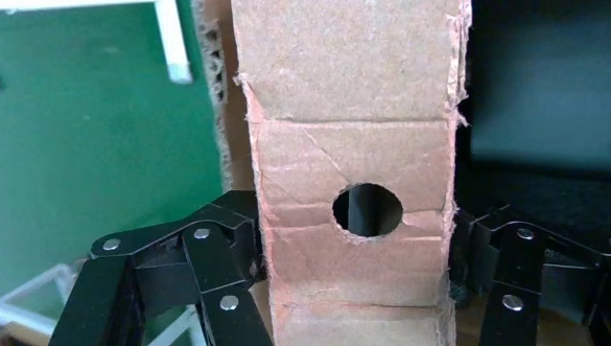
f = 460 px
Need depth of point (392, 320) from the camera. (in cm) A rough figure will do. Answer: Roughly 13 centimetres
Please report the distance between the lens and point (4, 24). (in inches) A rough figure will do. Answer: Roughly 60 inches
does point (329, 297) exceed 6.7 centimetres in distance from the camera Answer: Yes
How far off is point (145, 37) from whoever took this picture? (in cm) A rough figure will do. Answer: Roughly 124 centimetres
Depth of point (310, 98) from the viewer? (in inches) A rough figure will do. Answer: Roughly 4 inches
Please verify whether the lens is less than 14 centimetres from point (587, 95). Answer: No
